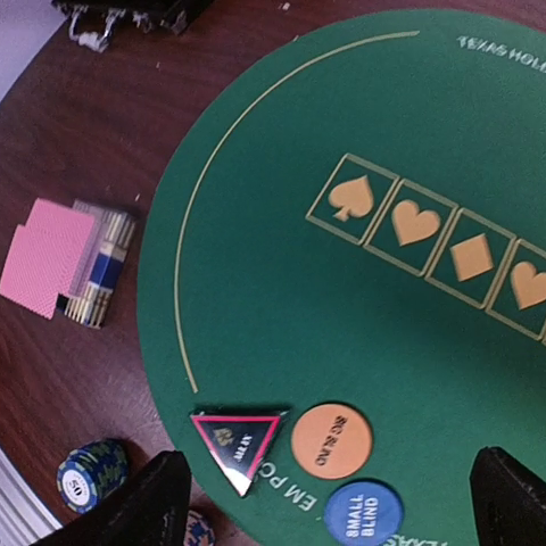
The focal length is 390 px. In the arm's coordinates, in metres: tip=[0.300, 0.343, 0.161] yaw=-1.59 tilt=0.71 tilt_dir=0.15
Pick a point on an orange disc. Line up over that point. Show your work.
Orange disc: pixel (331, 437)
Going straight down, the gripper lands at: (364, 422)
Error right in the image ≈ -0.021 m
Error up in the image ≈ -0.009 m
Image right, in the arm's axes = (cos(yaw), sin(yaw)) = (cos(-1.59), sin(-1.59)) = (-0.019, -1.000)
Image up, in the arm's axes = (-sin(yaw), cos(yaw)) = (1.000, -0.019)
Move = error right · image right + error up · image up = -0.021 · (-0.019, -1.000) + (-0.009) · (1.000, -0.019) = (-0.009, 0.021) m
Target = tip + move = (0.300, 0.343) + (-0.009, 0.021) = (0.291, 0.364) m
Length of the move = √((-0.009)² + 0.021²) = 0.023 m
Lined up already (within 0.02 m)? 0.023 ≥ 0.02, so no
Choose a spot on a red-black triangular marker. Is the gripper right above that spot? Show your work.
Red-black triangular marker: pixel (237, 440)
Going straight down, the gripper lands at: (364, 422)
Error right in the image ≈ -0.080 m
Error up in the image ≈ -0.013 m
Image right, in the arm's axes = (cos(yaw), sin(yaw)) = (cos(-1.59), sin(-1.59)) = (-0.019, -1.000)
Image up, in the arm's axes = (-sin(yaw), cos(yaw)) = (1.000, -0.019)
Move = error right · image right + error up · image up = -0.080 · (-0.019, -1.000) + (-0.013) · (1.000, -0.019) = (-0.011, 0.080) m
Target = tip + move = (0.300, 0.343) + (-0.011, 0.080) = (0.289, 0.423) m
Length of the move = √((-0.011)² + 0.080²) = 0.081 m
Lined up (within 0.02 m)? 0.081 ≥ 0.02, so no
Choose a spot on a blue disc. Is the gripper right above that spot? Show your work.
Blue disc: pixel (363, 512)
Going straight down, the gripper lands at: (364, 422)
Error right in the image ≈ -0.001 m
Error up in the image ≈ -0.061 m
Image right, in the arm's axes = (cos(yaw), sin(yaw)) = (cos(-1.59), sin(-1.59)) = (-0.019, -1.000)
Image up, in the arm's axes = (-sin(yaw), cos(yaw)) = (1.000, -0.019)
Move = error right · image right + error up · image up = -0.001 · (-0.019, -1.000) + (-0.061) · (1.000, -0.019) = (-0.061, 0.002) m
Target = tip + move = (0.300, 0.343) + (-0.061, 0.002) = (0.239, 0.345) m
Length of the move = √((-0.061)² + 0.002²) = 0.061 m
Lined up (within 0.02 m)? 0.061 ≥ 0.02, so no
